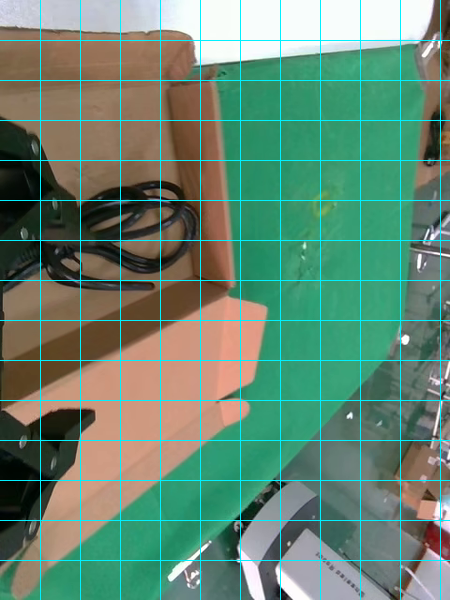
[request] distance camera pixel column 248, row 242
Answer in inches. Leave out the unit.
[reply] 16.8
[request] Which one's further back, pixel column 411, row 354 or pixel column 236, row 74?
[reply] pixel column 411, row 354
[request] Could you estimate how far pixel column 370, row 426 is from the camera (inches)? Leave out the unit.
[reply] 130.9
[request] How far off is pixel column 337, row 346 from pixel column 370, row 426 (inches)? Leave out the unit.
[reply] 121.7
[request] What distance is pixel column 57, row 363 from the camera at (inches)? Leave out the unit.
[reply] 10.9
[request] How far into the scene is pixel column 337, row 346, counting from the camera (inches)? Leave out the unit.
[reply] 25.6
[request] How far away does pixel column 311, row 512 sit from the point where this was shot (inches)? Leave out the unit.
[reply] 82.7
